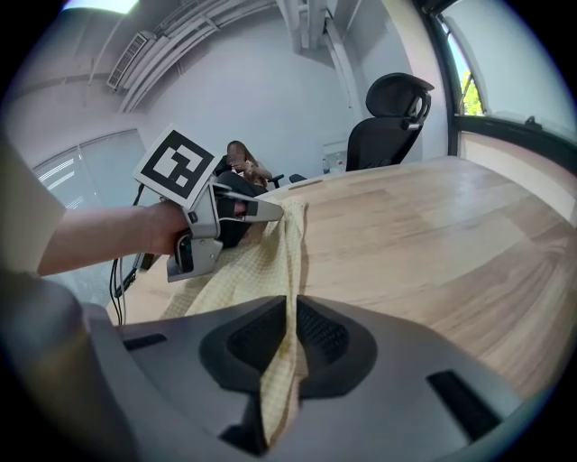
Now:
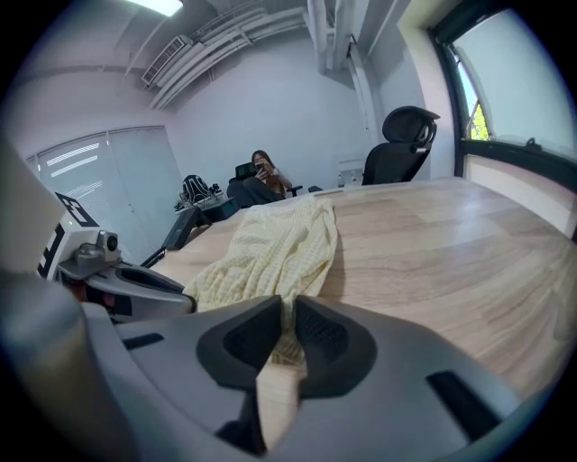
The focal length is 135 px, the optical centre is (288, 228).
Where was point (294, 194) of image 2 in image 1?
[276, 185]
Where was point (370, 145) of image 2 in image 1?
[354, 124]
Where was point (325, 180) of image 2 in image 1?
[307, 167]
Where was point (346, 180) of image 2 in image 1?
[331, 164]
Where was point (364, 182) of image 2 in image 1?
[348, 167]
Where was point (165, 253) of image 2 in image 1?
[136, 274]
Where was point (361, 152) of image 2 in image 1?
[345, 132]
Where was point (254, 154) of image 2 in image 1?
[229, 145]
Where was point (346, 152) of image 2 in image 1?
[329, 135]
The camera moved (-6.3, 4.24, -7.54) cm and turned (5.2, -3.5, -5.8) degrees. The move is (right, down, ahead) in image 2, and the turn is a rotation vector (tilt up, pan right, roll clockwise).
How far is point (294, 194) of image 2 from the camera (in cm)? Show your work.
In image 1: (276, 185)
Lens distortion: small
Without the rotation = (276, 185) rotated by (-5.2, 3.5, 5.8) degrees = (288, 198)
Shift in x = 288 - 294 = -6 px, too small to triangulate
Estimated depth: about 132.3 cm
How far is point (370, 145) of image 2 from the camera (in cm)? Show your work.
In image 1: (354, 124)
Lens distortion: too large to triangulate
Estimated depth: about 116.4 cm
